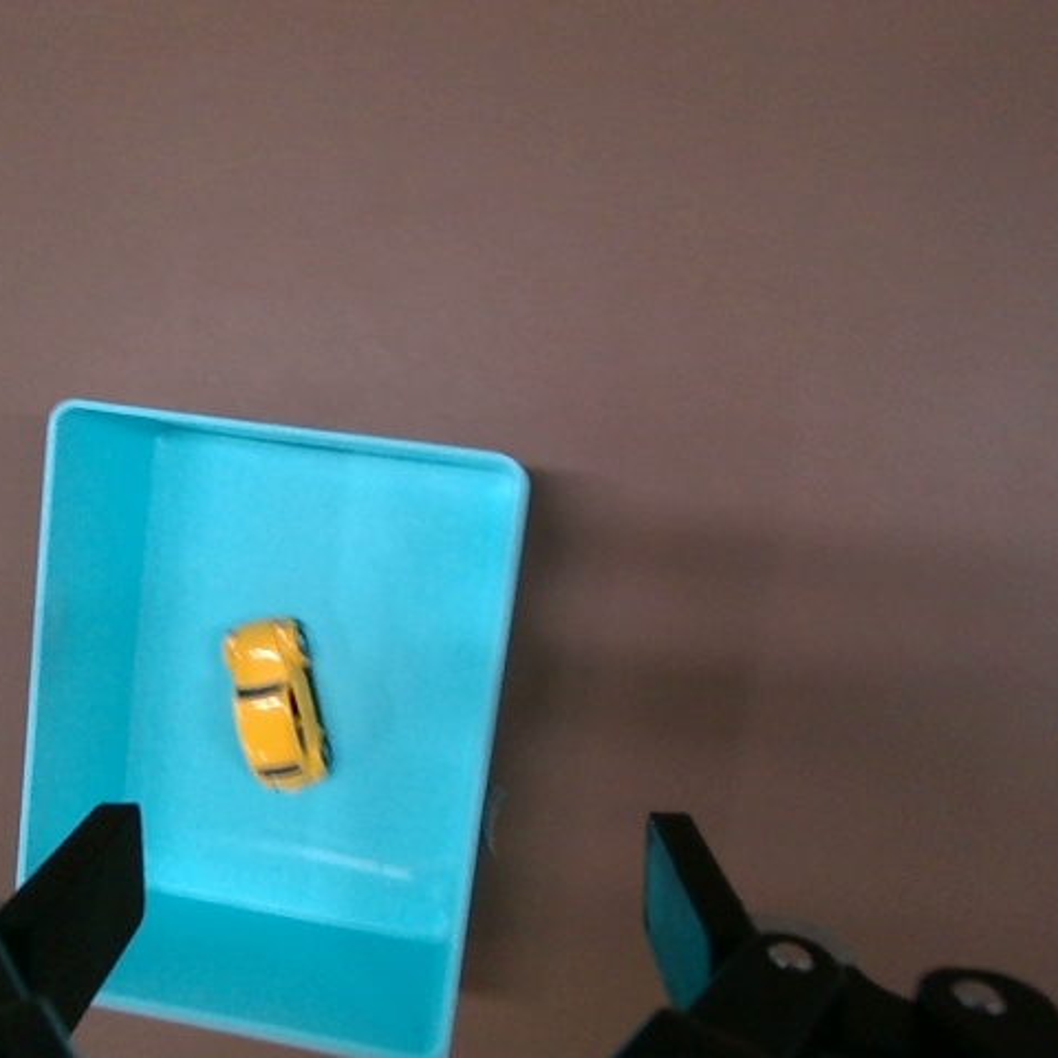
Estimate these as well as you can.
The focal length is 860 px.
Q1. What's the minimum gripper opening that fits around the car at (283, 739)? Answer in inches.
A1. 1.8 inches.

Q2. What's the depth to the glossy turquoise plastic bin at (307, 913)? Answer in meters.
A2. 0.548 meters.

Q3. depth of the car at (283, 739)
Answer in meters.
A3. 0.500 meters.

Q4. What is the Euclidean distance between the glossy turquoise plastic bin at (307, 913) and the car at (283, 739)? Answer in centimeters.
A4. 13.3 centimeters.

